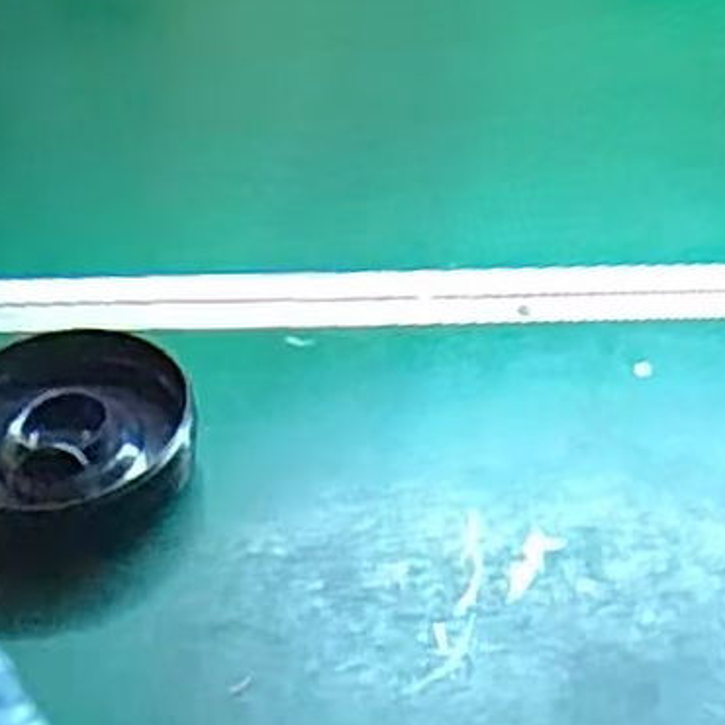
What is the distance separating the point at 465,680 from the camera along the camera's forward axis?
1.900 feet

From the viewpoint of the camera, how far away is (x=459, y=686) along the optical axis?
57.7 centimetres

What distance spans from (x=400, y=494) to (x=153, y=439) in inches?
4.89

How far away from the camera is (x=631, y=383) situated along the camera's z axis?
0.711 m

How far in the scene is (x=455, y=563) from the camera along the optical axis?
0.624 meters

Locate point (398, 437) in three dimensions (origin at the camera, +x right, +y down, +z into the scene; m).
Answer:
(0.019, 0.039, 0.685)

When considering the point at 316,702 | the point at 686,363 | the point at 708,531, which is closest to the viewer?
the point at 316,702

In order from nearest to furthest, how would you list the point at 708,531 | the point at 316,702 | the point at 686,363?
the point at 316,702, the point at 708,531, the point at 686,363

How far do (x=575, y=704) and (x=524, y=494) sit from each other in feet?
0.385

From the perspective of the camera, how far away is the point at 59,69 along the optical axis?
1.216 m

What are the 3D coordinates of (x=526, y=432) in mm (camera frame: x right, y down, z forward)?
(87, 37, 685)

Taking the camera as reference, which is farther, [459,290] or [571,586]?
[459,290]

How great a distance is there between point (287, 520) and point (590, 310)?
22.9 centimetres

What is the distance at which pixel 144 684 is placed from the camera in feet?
1.876

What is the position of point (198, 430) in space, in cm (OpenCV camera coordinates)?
(-8.0, 3.3, 65.3)

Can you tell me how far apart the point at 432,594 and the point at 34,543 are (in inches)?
7.25

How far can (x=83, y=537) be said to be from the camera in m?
0.621

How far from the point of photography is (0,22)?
119.5 cm

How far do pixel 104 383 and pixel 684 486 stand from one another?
298mm

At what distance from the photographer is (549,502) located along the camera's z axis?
651 mm

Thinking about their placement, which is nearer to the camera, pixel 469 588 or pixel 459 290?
pixel 469 588

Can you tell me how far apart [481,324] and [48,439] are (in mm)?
247

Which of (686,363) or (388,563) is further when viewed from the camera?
(686,363)
